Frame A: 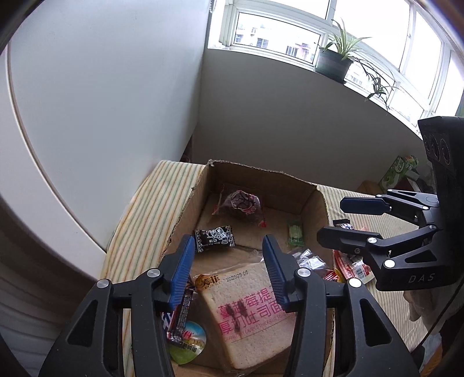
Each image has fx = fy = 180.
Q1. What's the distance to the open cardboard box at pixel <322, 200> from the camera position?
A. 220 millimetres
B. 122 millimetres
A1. A

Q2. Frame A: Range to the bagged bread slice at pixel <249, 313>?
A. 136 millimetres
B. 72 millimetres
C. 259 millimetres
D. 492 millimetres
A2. A

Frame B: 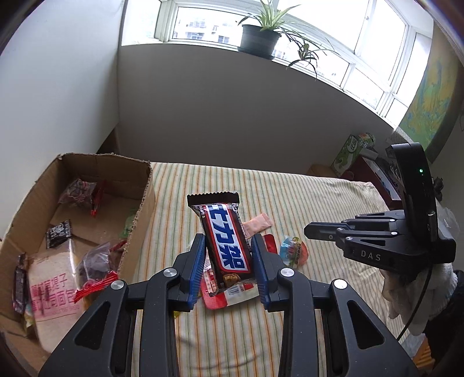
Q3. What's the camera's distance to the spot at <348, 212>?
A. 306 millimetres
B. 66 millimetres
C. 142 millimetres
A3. A

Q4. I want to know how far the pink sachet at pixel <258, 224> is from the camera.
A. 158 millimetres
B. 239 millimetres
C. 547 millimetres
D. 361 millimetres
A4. B

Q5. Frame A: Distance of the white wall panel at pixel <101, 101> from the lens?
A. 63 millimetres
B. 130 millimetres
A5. B

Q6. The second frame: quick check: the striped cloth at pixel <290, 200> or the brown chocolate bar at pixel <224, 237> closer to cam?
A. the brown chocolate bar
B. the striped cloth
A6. A

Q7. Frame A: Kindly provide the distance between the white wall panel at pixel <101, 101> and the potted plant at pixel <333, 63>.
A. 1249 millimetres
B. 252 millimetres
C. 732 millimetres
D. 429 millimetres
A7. C

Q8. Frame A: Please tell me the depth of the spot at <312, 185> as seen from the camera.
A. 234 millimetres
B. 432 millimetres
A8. A

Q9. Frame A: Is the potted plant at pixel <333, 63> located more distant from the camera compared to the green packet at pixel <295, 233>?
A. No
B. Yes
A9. B

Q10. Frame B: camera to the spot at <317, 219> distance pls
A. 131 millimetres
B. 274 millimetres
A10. B

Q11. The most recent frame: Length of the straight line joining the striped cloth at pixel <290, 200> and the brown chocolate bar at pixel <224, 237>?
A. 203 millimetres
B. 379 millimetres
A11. A

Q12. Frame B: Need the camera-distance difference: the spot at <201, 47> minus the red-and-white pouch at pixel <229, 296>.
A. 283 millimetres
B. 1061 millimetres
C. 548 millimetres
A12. A

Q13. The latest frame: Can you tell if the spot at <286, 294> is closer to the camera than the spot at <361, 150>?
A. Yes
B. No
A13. A

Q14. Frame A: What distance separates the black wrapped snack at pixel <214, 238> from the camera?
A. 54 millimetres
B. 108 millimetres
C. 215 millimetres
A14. C

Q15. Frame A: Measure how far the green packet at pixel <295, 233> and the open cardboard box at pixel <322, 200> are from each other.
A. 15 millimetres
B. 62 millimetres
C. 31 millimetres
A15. B

